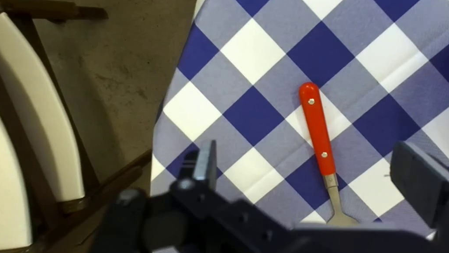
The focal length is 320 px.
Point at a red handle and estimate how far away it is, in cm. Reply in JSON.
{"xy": [310, 100], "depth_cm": 27.5}
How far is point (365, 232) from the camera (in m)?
0.095
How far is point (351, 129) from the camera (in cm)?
28.8
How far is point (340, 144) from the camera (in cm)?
29.2
